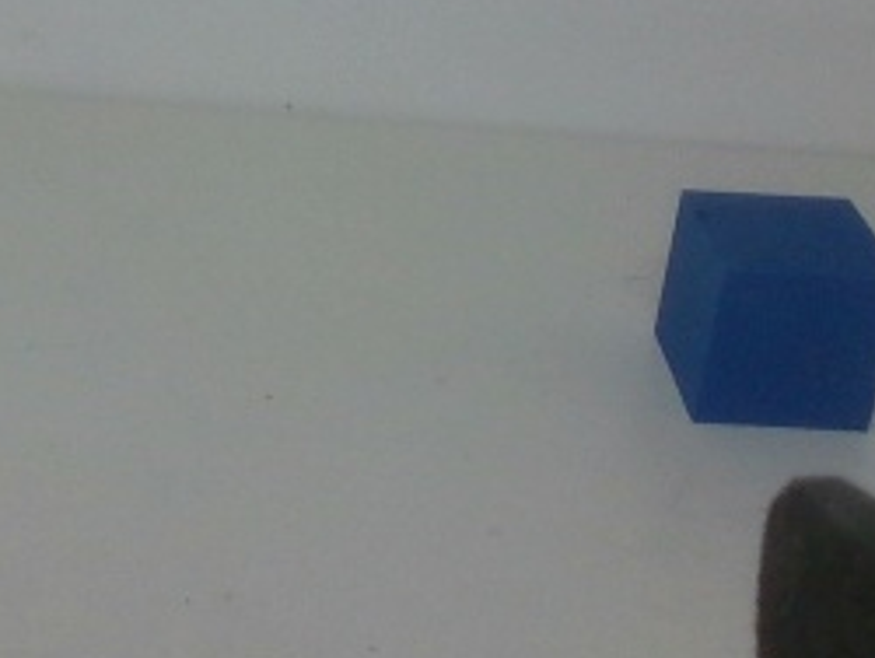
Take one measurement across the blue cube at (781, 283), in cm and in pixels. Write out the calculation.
Real size: about 6.9 cm
Edges: (774, 425), (786, 198)
Size in the image = sqrt((786 - 774)^2 + (425 - 198)^2) = 227 px
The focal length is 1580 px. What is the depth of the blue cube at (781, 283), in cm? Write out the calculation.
Depth = focal length * real size / size in the image = 1580 * 6.9 / 227 = 48.0 cm
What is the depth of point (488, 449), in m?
0.450
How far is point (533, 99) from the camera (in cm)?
64.8
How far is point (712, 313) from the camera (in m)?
0.449
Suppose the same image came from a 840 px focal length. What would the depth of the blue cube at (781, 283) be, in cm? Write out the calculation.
Depth = focal length * real size / size in the image = 840 * 6.9 / 227 = 25.5 cm
